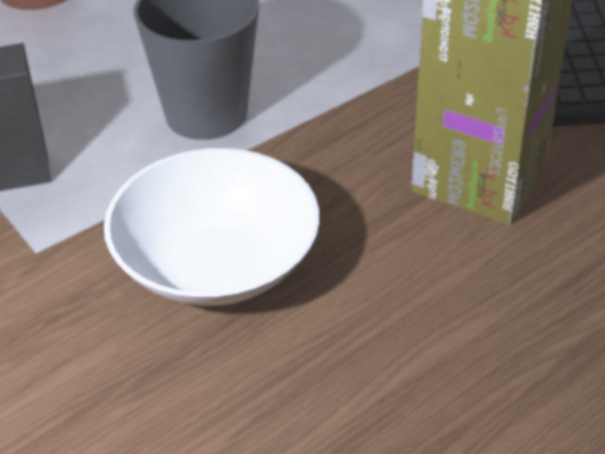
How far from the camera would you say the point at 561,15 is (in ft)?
2.489

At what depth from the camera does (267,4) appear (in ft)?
3.381

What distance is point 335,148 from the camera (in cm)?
89.1

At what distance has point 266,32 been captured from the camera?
3.282 ft

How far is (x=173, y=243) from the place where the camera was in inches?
32.09

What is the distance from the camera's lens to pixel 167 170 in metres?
0.823

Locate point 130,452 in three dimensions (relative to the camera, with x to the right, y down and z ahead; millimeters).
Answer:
(-101, 132, 696)

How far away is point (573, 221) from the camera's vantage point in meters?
0.830

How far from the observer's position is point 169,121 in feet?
2.963

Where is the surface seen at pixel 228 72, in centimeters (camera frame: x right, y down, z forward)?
(-5.3, -11.1, 85.4)

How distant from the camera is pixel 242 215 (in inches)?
32.66
